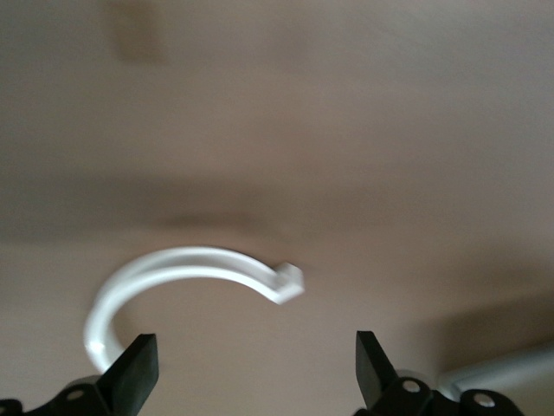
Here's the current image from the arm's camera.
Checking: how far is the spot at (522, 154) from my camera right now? About 0.257 meters
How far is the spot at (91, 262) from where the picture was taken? About 0.242 meters
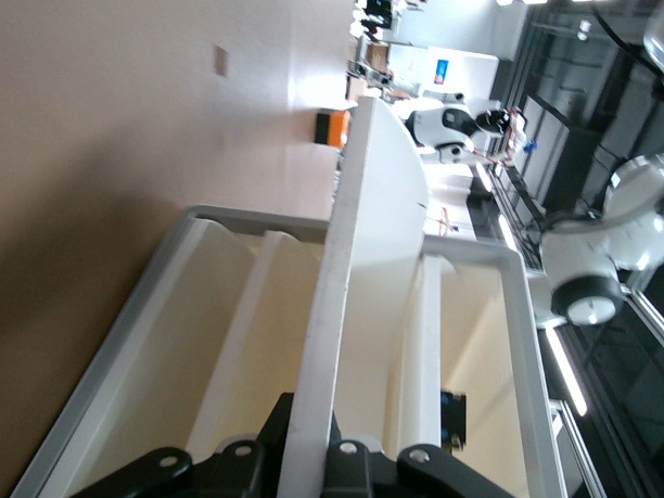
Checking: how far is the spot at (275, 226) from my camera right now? About 0.358 meters
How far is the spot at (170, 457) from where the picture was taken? About 0.113 meters
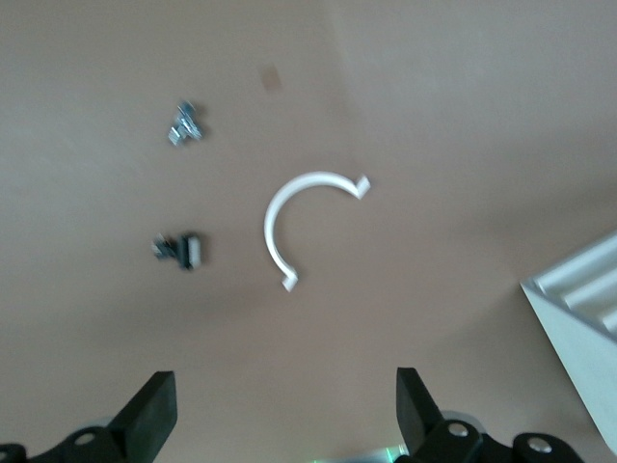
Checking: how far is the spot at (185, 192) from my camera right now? About 0.542 meters
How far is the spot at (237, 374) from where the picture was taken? About 0.609 meters
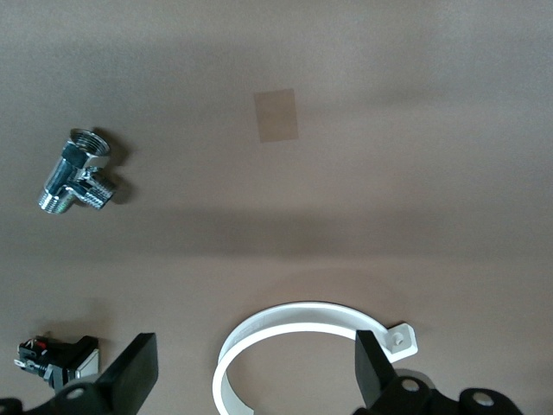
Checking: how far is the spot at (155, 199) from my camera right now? About 0.226 meters
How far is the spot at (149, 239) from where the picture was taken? About 0.240 meters
